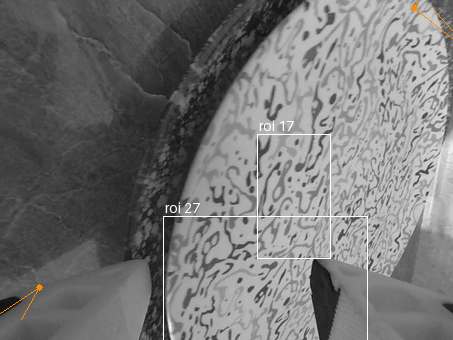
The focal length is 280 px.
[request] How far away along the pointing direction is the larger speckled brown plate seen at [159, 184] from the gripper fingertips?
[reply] Looks like 0.013 m.
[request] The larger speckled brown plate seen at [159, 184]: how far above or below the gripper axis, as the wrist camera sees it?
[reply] You need 0.027 m up.
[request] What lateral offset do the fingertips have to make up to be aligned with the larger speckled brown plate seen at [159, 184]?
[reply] 0.023 m to the left or so.
